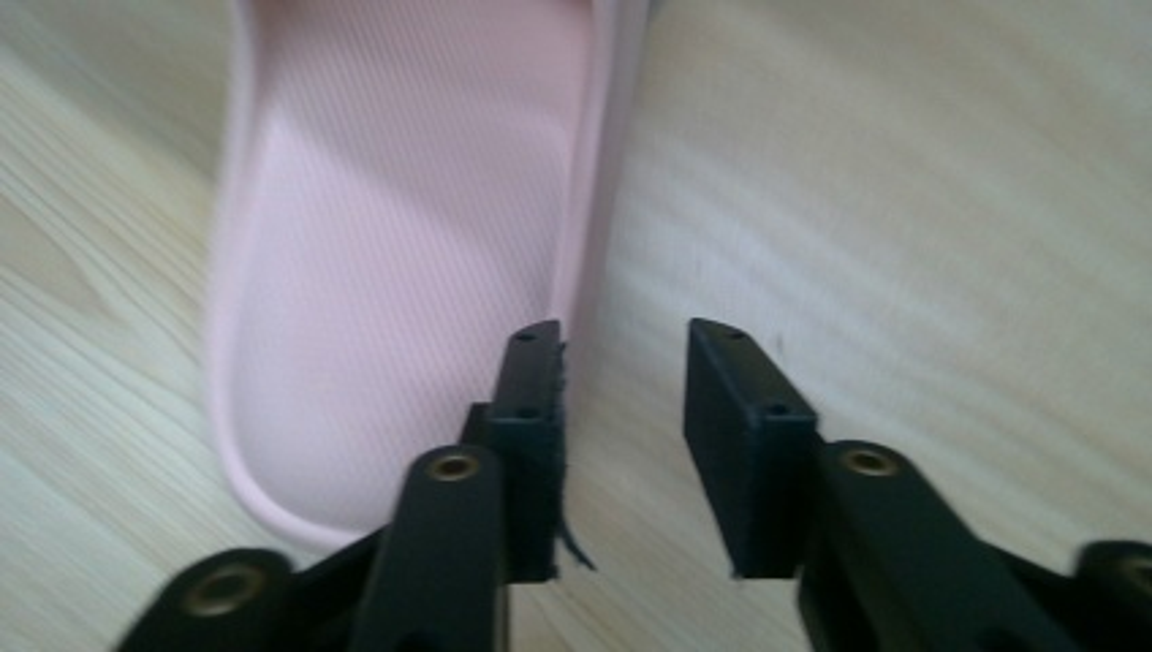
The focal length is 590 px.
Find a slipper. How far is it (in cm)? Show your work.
Location: (425, 112)
Edge pixels: (212, 250), (594, 284)
Apparent span = √((594 - 212)² + (284 - 250)²) = 384 px
Real span ≈ 10.6 cm
Depth = focal length · real span / apparent span = 590 · 10.6 / 384 = 16.3 cm
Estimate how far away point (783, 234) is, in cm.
17.8
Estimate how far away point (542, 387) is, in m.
0.081
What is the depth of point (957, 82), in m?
0.196
